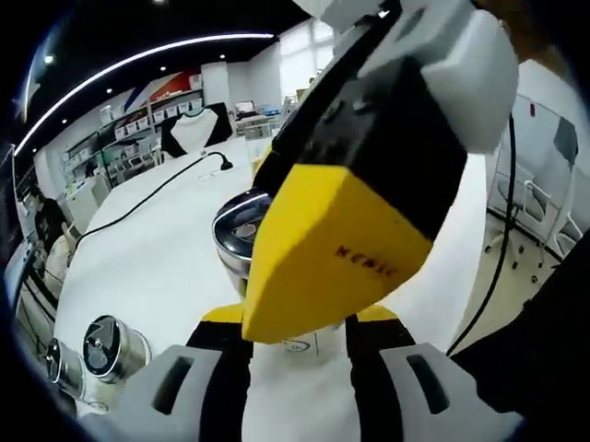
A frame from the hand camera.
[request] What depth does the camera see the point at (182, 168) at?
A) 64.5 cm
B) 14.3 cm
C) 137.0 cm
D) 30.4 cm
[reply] A)
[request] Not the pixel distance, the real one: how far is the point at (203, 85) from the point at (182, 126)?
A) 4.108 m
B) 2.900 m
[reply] A)
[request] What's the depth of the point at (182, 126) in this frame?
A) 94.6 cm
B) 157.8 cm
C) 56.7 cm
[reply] A)
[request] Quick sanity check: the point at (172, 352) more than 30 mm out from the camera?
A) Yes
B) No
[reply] A)
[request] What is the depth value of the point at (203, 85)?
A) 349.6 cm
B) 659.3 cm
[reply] A)
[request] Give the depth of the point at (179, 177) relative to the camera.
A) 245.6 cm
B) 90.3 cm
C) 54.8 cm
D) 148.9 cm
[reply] C)
